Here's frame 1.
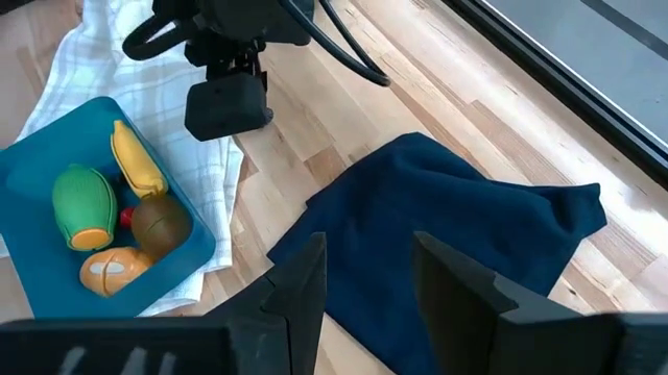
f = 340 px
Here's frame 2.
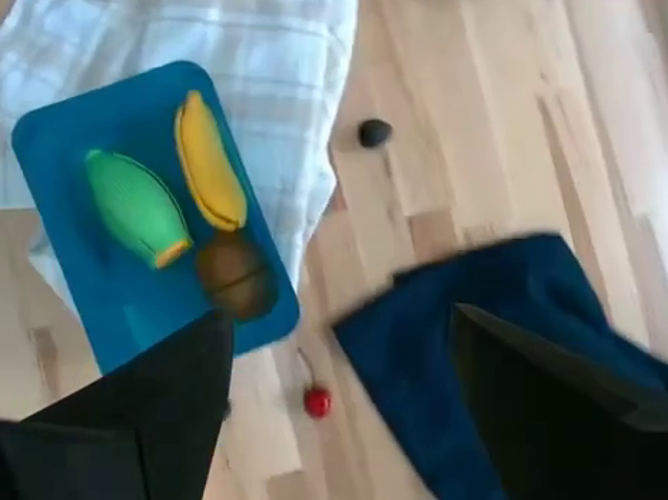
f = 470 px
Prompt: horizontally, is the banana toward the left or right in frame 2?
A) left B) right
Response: A

